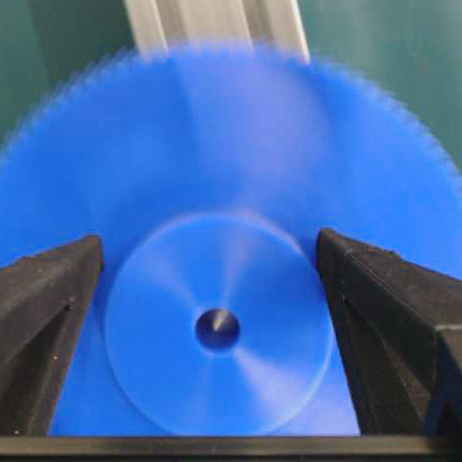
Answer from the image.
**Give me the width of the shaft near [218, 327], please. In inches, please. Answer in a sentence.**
The width across the shaft near [218, 327] works out to 0.5 inches.

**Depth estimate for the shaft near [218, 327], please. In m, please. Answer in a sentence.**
The range from the camera to the shaft near [218, 327] is 0.165 metres.

